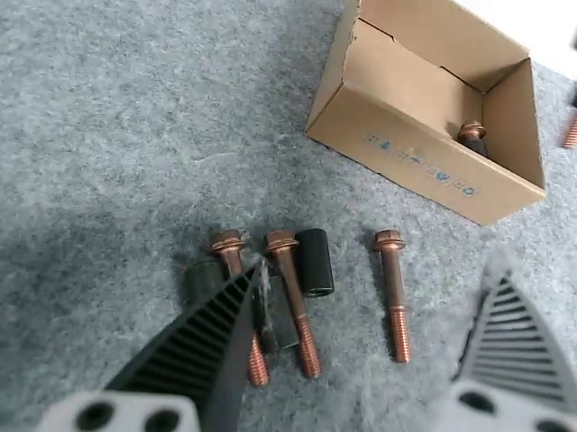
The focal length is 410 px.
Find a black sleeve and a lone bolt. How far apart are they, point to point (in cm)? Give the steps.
Black sleeve: pixel (314, 262), depth: about 20.7 cm
Lone bolt: pixel (393, 292), depth: about 22.6 cm
Offset in the image plane: about 4.9 cm
Depth offset = 22.6 - 20.7 = 1.9 cm
Straight-line distance = sqrt(offset in the image plane^2 + depth offset^2) = sqrt(4.9^2 + 1.9^2) = 5.3 cm
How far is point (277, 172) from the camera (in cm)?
23.9
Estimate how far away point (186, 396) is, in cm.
8.2
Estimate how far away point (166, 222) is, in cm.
19.9
